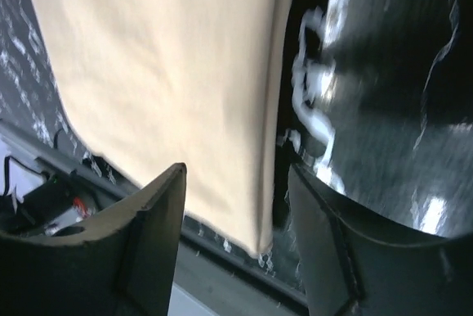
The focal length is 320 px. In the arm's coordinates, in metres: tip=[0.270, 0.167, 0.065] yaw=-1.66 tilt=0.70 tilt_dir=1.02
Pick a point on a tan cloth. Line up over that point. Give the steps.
Tan cloth: at (163, 22)
Spot straight below the gripper: (271, 139)
Error right in the picture ≈ -0.073 m
Error up in the picture ≈ 0.050 m
Picture right, in the arm's axes = (cos(yaw), sin(yaw)) = (cos(-1.66), sin(-1.66)) = (-0.089, -0.996)
Picture up, in the arm's axes = (-sin(yaw), cos(yaw)) = (0.996, -0.089)
Move = error right × picture right + error up × picture up = -0.073 × (-0.089, -0.996) + 0.050 × (0.996, -0.089) = (0.056, 0.068) m
New position = tip + move = (0.270, 0.167) + (0.056, 0.068) = (0.326, 0.235) m
Distance to move = √(0.056² + 0.068²) = 0.088 m
Lined up before moving (within 0.02 m)? 0.088 ≥ 0.02, so no
